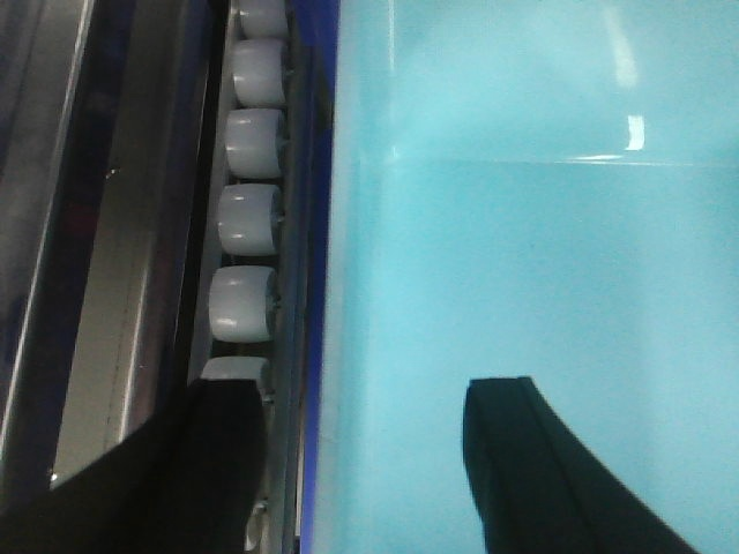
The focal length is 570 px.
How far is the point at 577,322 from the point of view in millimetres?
215

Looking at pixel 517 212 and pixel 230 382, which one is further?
pixel 517 212

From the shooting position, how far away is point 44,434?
0.733ft

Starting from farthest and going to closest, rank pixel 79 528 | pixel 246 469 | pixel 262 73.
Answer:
1. pixel 262 73
2. pixel 246 469
3. pixel 79 528

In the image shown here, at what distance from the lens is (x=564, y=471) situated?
0.262ft

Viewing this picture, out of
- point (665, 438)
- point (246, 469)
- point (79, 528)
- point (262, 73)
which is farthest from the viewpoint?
point (262, 73)

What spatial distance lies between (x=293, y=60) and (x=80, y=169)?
0.12 metres

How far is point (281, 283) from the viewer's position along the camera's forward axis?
25.1 centimetres

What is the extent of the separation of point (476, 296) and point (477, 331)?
0.045 feet

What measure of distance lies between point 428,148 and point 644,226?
0.09 m

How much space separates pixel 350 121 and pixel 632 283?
5.16 inches

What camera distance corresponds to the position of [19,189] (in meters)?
0.24

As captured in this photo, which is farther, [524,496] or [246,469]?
[246,469]

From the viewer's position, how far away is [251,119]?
267 millimetres

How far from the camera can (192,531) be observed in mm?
77

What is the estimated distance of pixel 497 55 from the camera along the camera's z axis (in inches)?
7.96

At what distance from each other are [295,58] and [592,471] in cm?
25.7

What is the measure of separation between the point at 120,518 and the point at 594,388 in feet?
0.61

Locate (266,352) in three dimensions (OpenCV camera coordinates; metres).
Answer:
(-0.036, 0.044, 0.243)

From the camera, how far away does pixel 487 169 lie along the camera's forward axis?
0.762 feet

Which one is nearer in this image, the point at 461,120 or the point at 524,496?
the point at 524,496

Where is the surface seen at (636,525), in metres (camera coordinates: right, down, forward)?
(0.034, 0.033, 0.068)

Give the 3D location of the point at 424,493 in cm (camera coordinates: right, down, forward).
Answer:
(2.8, 9.0, 21.3)
